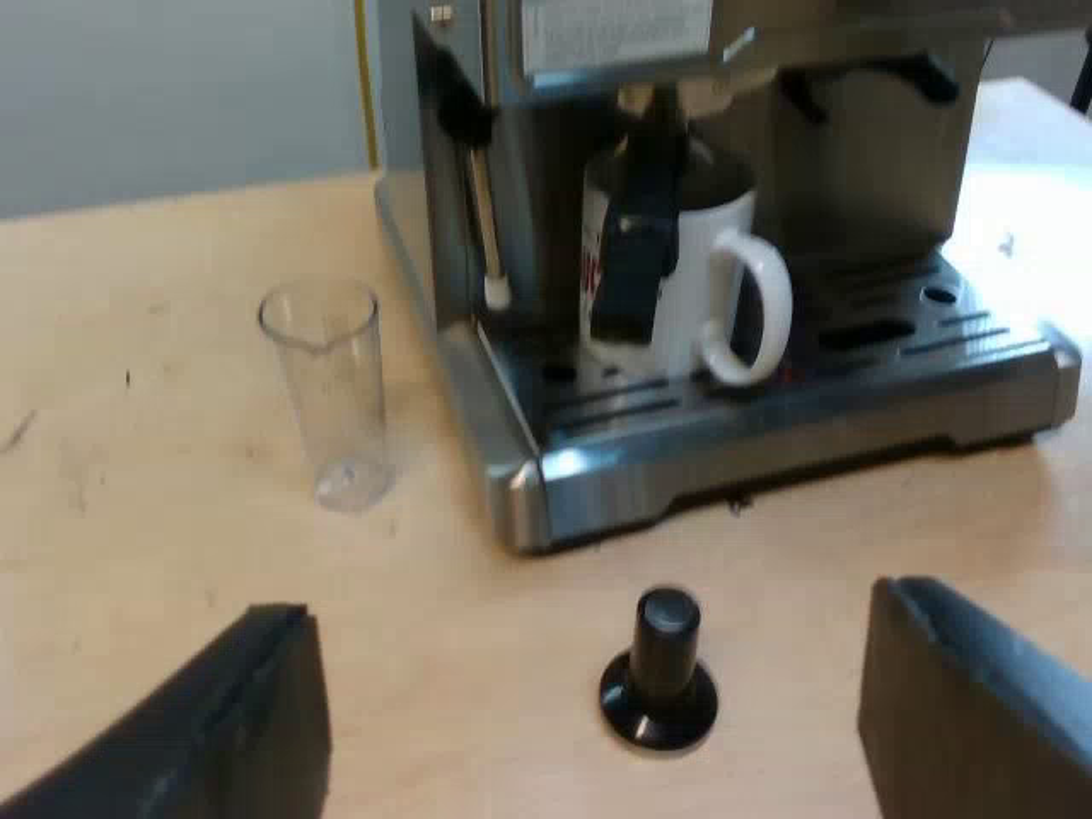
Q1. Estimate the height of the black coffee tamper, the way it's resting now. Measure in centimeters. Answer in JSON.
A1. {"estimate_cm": 7.1}

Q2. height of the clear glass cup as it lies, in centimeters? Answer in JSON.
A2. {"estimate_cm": 11.1}

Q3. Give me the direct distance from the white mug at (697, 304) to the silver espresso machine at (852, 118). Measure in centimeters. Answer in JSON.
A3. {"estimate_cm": 14.8}

